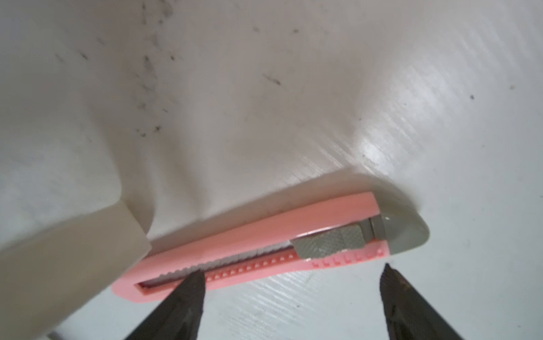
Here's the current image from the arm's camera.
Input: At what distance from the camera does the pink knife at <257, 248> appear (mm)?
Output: 114 millimetres
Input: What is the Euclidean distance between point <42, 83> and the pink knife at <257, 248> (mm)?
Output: 107 millimetres
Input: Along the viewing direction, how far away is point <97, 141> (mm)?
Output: 103 millimetres
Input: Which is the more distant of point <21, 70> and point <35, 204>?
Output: point <35, 204>
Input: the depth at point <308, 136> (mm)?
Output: 96 millimetres
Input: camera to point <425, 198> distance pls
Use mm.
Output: 104 millimetres
